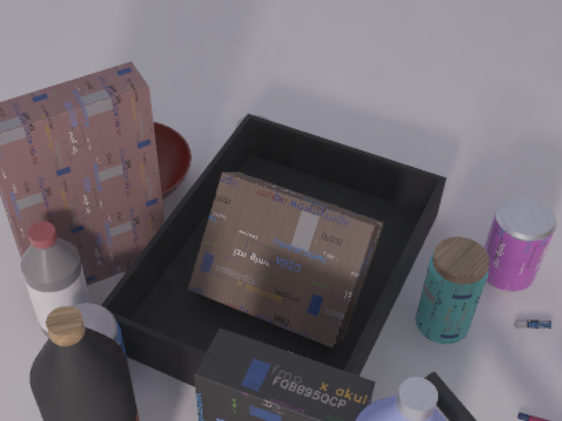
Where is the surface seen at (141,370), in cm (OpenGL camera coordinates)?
(-17.1, -19.6, -100.7)

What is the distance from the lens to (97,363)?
2.308 ft

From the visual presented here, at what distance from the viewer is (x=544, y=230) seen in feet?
3.39

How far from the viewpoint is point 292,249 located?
1000 mm

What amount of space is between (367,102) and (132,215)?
1.603 feet

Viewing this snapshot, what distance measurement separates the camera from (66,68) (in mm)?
1410

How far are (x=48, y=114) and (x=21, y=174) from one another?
7.8 cm

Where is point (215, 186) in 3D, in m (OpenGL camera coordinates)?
(-0.092, 0.034, -1.180)

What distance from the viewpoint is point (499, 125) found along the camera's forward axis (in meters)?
1.33

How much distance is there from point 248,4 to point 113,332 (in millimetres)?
825

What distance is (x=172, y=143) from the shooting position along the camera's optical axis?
123.5 cm

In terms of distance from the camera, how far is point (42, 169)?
925 millimetres

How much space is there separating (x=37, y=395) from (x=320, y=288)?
1.268 feet

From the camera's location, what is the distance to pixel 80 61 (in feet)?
4.67

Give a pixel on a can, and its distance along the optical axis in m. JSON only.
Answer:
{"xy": [518, 242], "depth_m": 1.035}

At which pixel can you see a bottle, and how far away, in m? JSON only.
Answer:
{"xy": [91, 417], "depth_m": 0.715}
